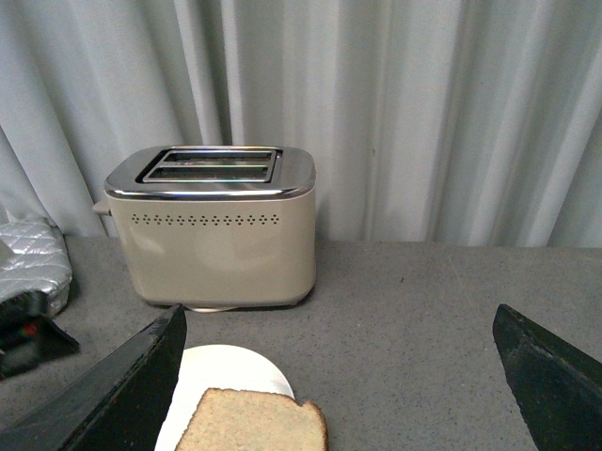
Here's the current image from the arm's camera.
(1) Compute the depth of the spot at pixel (146, 59) in camera coordinates. Report lengths in mm.
Solution: Maybe 524 mm.
(2) Less than 300 mm between the lens and the quilted mitt at (33, 258)? Return a boolean.
Solution: false
(3) camera to the spot at pixel (425, 331) distance pls
Report lengths in mm.
Solution: I'd say 474 mm.
(4) Camera distance of the spot at pixel (247, 326) (mm)?
Solution: About 487 mm.
(5) In the actual world, the quilted mitt at (33, 258) is how far from the spot at pixel (462, 247) (mm)?
Solution: Just about 689 mm.
(6) How far away from the viewer does the spot at pixel (462, 247) sit (mm)?
Solution: Maybe 643 mm.
(7) Which sits in front relative to the camera, the spot at pixel (435, 299) or the spot at pixel (225, 424)?
Solution: It's the spot at pixel (225, 424).
